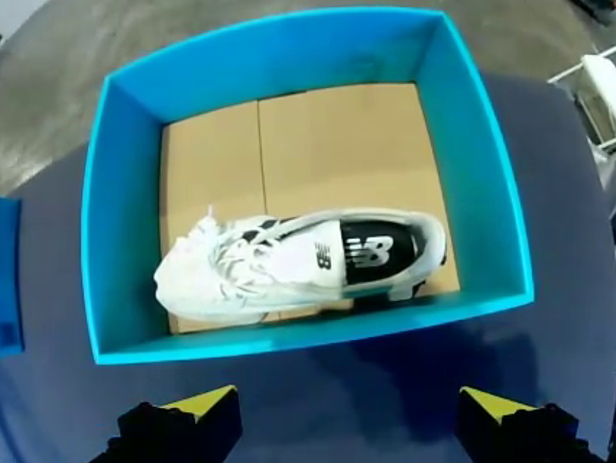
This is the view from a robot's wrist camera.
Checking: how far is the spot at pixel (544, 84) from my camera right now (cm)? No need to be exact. Its depth is about 37 centimetres.
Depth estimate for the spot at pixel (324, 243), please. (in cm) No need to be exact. Approximately 24 centimetres.
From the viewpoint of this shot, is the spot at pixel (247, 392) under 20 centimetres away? no
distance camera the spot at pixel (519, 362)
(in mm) Its depth is about 293 millimetres.
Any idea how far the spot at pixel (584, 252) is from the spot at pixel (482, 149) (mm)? 277 millimetres or so.
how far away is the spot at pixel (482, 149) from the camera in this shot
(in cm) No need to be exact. It's about 23 centimetres away.
